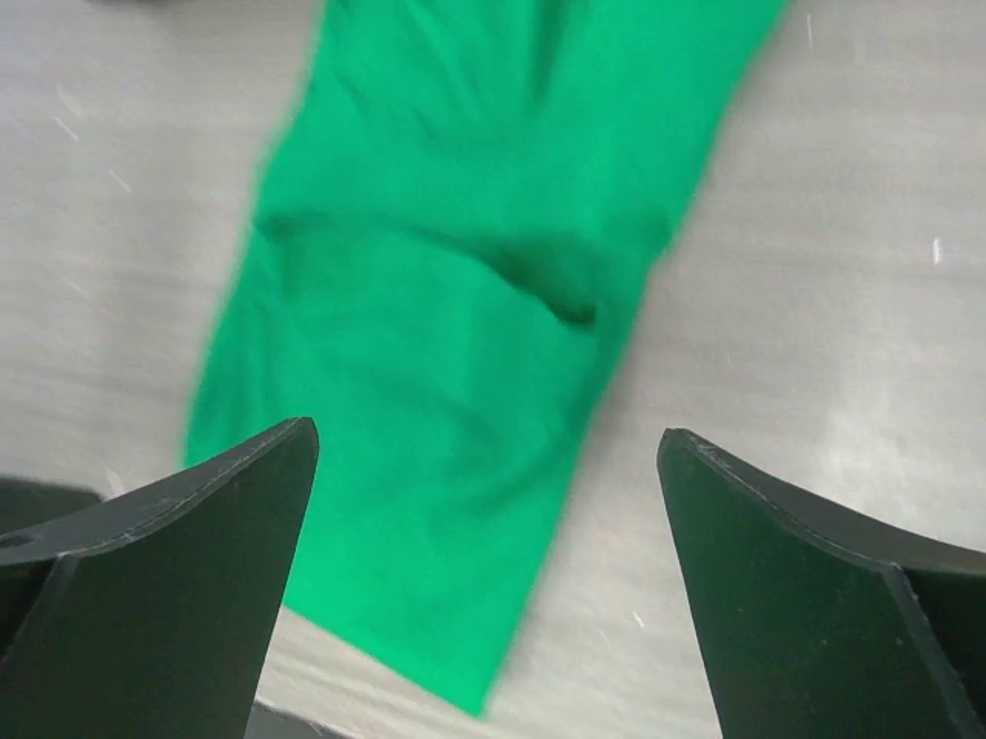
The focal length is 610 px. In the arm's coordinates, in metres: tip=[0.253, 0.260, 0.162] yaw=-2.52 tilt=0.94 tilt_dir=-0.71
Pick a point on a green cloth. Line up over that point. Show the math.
Green cloth: pixel (481, 177)
Spot straight below the gripper: (570, 419)
Error right in the picture ≈ -0.045 m
Error up in the picture ≈ 0.112 m
Picture right, in the arm's axes = (cos(yaw), sin(yaw)) = (cos(-2.52), sin(-2.52)) = (-0.813, -0.582)
Picture up, in the arm's axes = (-sin(yaw), cos(yaw)) = (0.582, -0.813)
Move = error right × picture right + error up × picture up = -0.045 × (-0.813, -0.582) + 0.112 × (0.582, -0.813) = (0.102, -0.065) m
Goal = tip + move = (0.253, 0.260) + (0.102, -0.065) = (0.355, 0.195) m
Length of the move = √(0.102² + (-0.065)²) = 0.121 m
Lined up before moving (within 0.02 m)? 0.121 ≥ 0.02, so no
